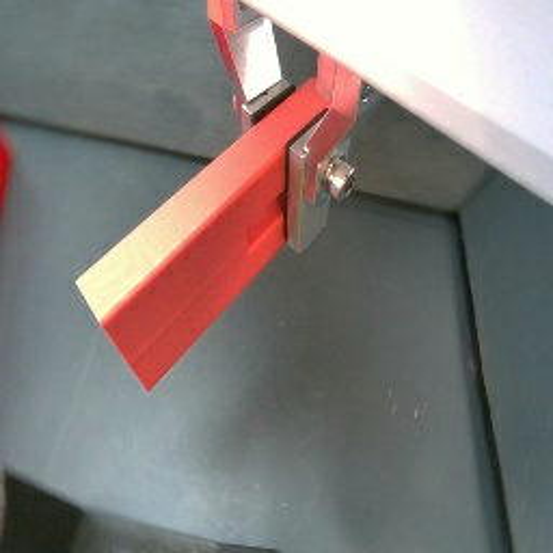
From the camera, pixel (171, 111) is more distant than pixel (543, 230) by 62 mm.
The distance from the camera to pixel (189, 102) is 281 mm.
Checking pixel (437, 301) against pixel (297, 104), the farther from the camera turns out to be pixel (437, 301).
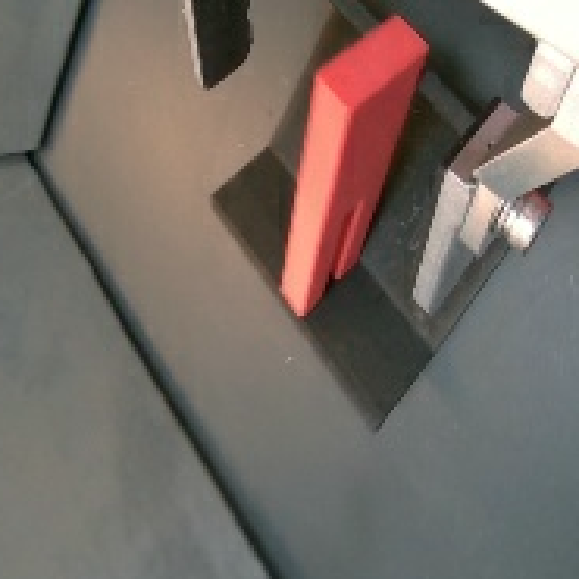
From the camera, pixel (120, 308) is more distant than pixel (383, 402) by 136 mm.
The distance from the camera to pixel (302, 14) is 252 mm.
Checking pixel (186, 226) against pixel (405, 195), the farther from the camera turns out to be pixel (186, 226).
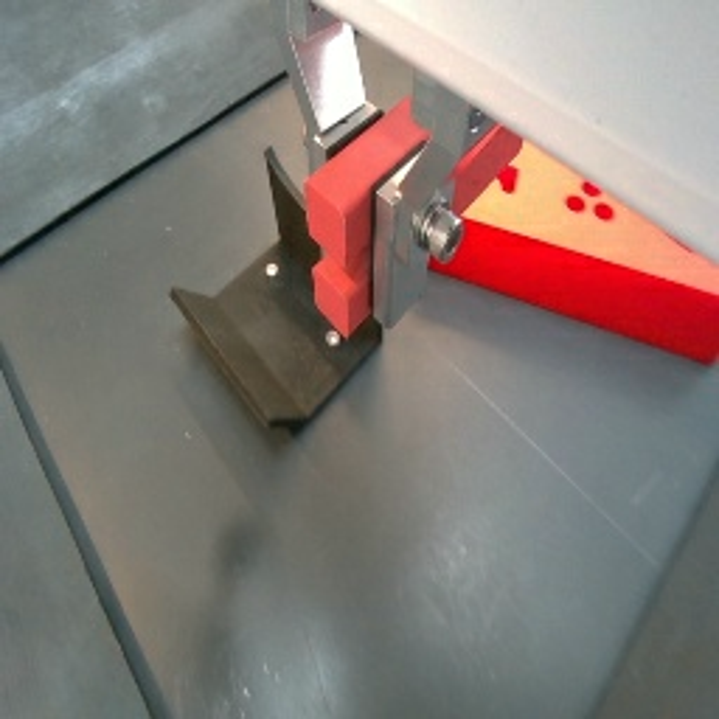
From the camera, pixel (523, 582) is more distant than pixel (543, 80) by 193 mm.
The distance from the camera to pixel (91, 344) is 351 mm.
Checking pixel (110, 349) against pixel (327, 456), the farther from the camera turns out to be pixel (110, 349).
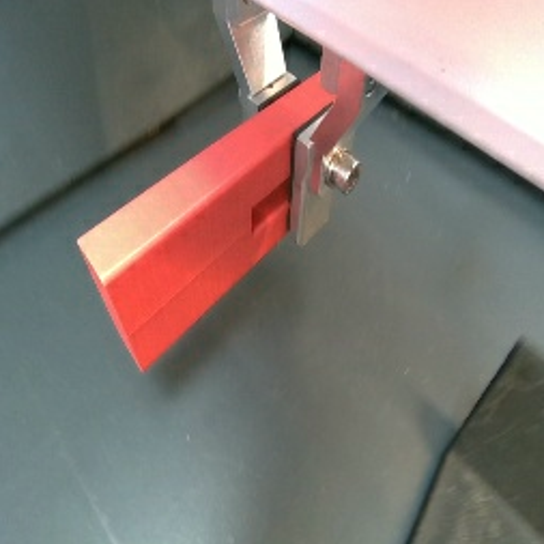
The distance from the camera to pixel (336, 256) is 180 mm.
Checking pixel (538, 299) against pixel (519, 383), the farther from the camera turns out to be pixel (538, 299).
